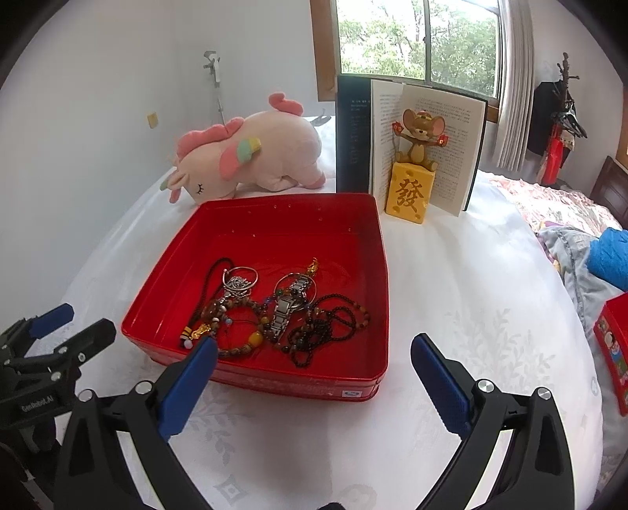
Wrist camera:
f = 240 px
pixel column 321, row 228 vs pixel column 290, row 294 closest: pixel column 290, row 294
estimated 3D distance, pixel column 455, row 427 to pixel column 330, row 238: 0.296 m
camera-nearest of pixel column 232, row 375 and pixel column 434, row 272: pixel column 232, row 375
camera depth of pixel column 455, row 427: 0.060 m
